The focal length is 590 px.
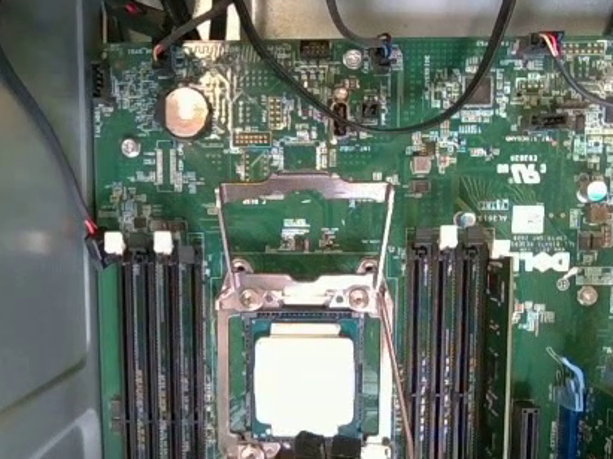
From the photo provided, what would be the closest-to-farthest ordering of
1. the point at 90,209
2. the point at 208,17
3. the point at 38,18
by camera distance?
the point at 38,18
the point at 208,17
the point at 90,209

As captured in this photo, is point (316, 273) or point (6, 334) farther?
point (316, 273)

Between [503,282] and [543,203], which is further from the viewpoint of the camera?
[543,203]

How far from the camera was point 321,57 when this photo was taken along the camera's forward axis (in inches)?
9.88

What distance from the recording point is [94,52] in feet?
0.82

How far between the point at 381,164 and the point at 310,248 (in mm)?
46

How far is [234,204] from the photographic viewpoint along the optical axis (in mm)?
253

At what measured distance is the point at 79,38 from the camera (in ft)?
0.80

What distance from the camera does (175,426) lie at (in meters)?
0.25

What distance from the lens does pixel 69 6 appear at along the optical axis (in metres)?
0.23

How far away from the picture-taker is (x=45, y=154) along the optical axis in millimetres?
210

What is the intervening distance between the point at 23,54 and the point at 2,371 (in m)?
0.10

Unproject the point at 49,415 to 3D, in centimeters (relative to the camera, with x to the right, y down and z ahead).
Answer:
(-9.5, 6.9, 20.8)

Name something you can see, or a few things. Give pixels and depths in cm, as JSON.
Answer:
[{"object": "cpu", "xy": [305, 380], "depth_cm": 24.5}, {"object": "green motherboard", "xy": [501, 140], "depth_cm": 25.3}]

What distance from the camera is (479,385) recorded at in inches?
9.79

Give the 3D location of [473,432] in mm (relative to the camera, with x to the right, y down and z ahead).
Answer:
(72, 88, 251)

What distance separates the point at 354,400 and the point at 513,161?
0.397 ft

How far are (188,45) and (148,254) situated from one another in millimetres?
90
